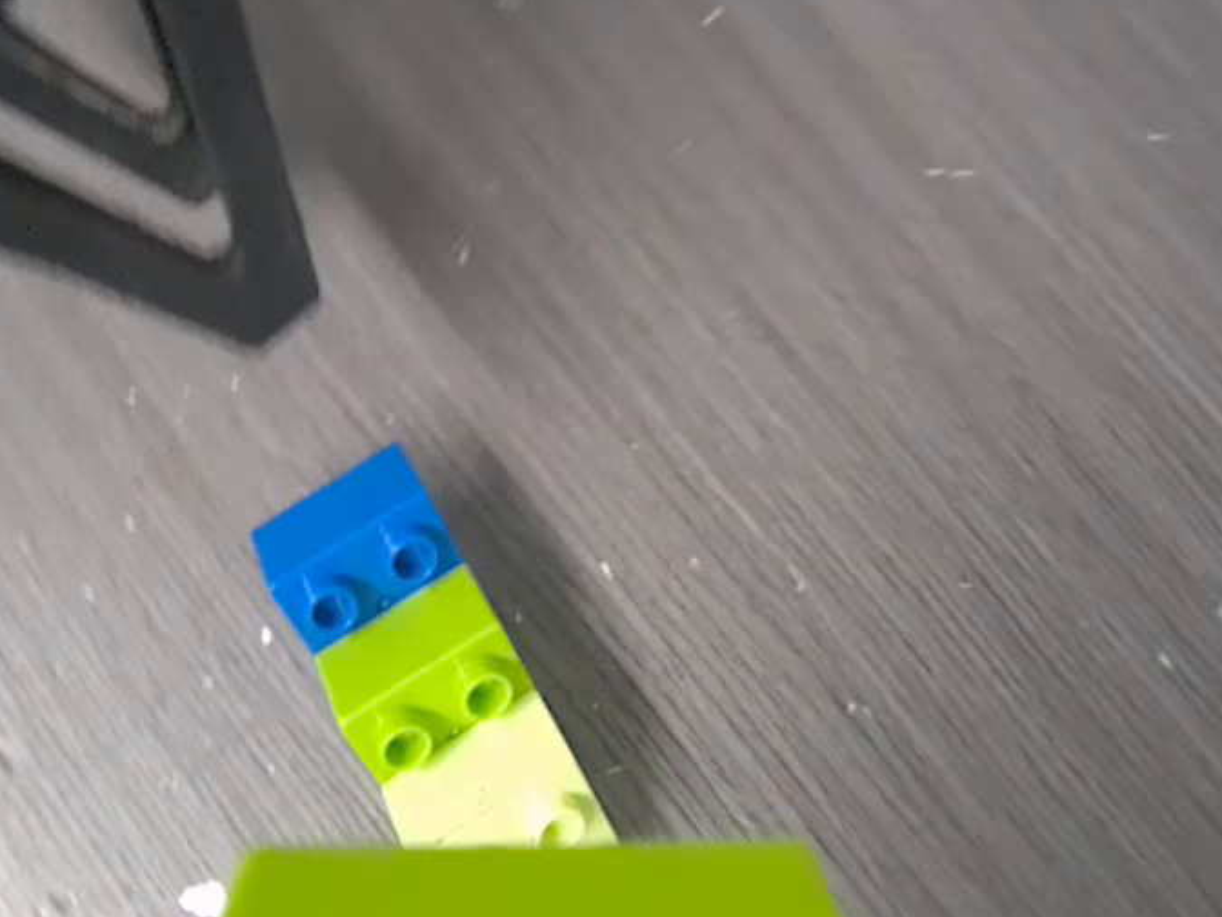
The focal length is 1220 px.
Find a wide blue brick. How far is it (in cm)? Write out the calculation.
Position in the image: (351, 552)
Edge pixels: (275, 598), (429, 502)
Apparent size = √((429 − 275)² + (598 − 502)²) = 181 px
Real size ≈ 3.1 cm
Depth = focal length × real size ÷ apparent size = 1220 × 3.1 ÷ 181 = 20.9 cm
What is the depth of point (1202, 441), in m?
0.238
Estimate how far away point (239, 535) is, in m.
0.245
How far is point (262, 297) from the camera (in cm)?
18.4
